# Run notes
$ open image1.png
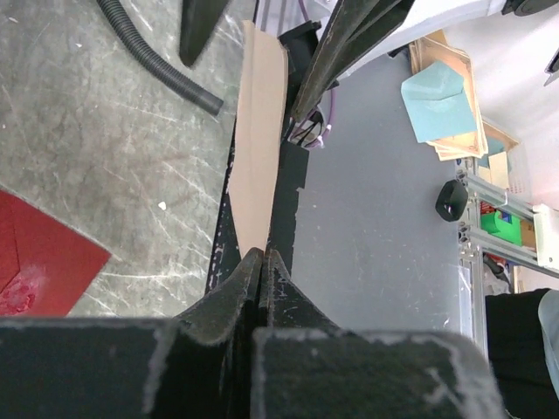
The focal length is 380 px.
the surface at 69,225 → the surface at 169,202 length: 11.3 centimeters.
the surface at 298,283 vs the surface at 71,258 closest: The surface at 71,258.
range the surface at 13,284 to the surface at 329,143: 47.1 centimeters.
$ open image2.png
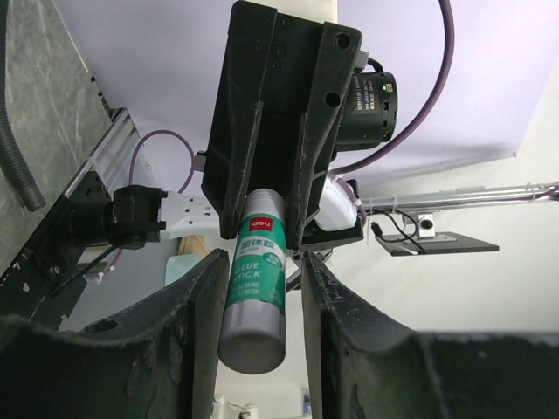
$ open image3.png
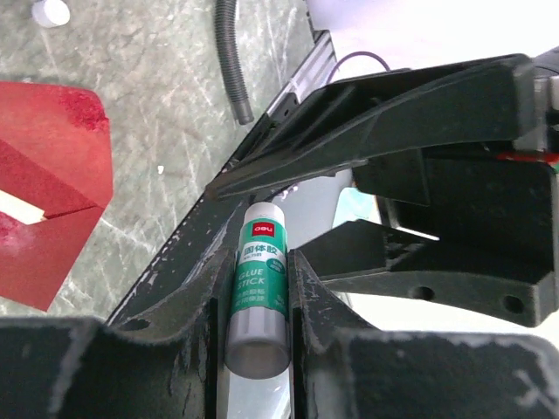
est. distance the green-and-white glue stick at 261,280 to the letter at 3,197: 29.8 centimeters.
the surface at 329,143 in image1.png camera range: 62.9 centimeters.
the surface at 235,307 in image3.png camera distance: 8.8 centimeters.
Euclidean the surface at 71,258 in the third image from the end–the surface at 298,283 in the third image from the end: 28.9 centimeters.
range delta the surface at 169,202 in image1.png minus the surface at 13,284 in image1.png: 10.2 centimeters.
